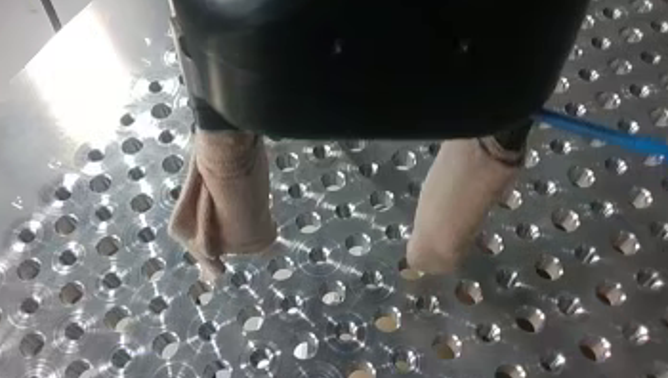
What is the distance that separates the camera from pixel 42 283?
20.0 centimetres

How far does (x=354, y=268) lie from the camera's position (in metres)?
0.198

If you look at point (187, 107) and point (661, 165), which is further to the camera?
point (187, 107)

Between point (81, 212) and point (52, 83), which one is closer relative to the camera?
point (81, 212)

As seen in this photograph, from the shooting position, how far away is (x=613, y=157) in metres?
0.218

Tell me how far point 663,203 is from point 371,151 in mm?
104

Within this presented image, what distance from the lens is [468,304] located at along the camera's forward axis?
0.191m

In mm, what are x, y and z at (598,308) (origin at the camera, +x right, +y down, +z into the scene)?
(84, 38, 188)

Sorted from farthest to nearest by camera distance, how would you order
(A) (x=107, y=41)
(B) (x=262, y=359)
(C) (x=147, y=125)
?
1. (A) (x=107, y=41)
2. (C) (x=147, y=125)
3. (B) (x=262, y=359)

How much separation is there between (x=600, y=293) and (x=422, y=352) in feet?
0.201

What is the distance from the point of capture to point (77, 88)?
0.814 feet

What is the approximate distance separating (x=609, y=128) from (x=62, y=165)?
8.38 inches

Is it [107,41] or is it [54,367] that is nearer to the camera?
[54,367]

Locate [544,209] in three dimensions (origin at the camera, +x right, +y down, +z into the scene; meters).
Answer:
(0.074, 0.007, 0.208)

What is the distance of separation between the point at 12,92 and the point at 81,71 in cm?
3.0

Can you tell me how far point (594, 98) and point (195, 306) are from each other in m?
0.172

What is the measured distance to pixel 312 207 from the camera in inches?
8.34

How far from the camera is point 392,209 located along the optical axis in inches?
8.27

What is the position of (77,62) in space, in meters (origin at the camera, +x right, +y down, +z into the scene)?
(-0.115, -0.057, 0.257)

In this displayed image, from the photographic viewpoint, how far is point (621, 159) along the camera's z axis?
21.8cm

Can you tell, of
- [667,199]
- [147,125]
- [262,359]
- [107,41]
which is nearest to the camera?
[262,359]

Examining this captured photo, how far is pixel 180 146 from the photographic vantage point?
23.0 cm

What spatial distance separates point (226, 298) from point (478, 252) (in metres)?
0.087
